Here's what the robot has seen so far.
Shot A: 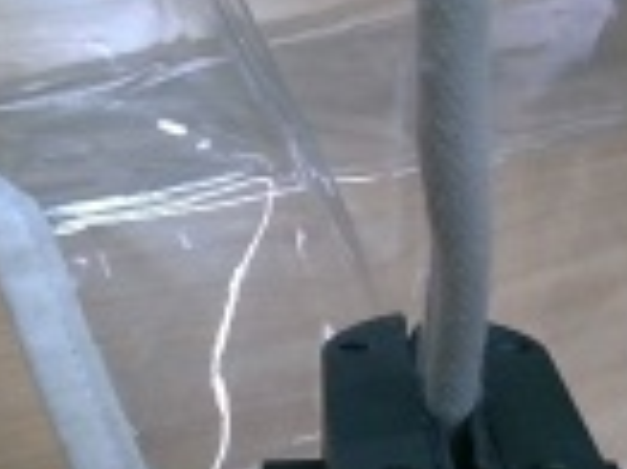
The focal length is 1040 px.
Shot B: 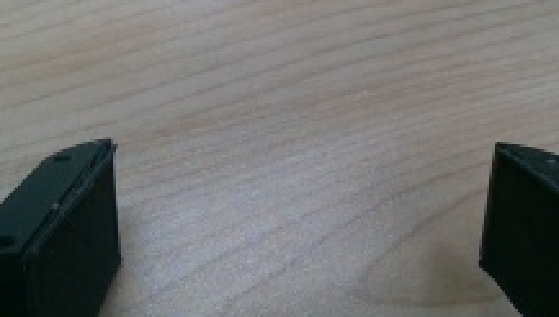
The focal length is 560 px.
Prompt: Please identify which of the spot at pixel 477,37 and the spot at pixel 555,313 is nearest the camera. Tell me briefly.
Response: The closer one is the spot at pixel 555,313.

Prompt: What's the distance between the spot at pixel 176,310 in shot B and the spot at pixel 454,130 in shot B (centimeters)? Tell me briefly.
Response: Close to 7.2 cm.

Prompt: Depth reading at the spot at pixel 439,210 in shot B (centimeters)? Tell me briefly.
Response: Maybe 11.7 cm.

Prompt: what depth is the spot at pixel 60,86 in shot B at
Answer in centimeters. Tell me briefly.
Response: The spot at pixel 60,86 in shot B sits about 12.1 cm away.

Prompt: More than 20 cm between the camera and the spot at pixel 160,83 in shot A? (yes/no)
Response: yes

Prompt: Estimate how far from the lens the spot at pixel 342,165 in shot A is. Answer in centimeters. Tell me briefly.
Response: That's 25.1 cm.

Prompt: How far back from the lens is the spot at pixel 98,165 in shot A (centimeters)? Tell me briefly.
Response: Roughly 24.4 cm.

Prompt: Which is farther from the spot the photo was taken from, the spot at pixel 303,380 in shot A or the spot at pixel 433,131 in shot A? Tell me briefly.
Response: The spot at pixel 303,380 in shot A is farther.

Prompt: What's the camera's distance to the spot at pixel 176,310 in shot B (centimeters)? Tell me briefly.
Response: 10.1 cm or so.

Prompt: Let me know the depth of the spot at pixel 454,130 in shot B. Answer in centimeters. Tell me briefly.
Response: The depth is 12.8 cm.

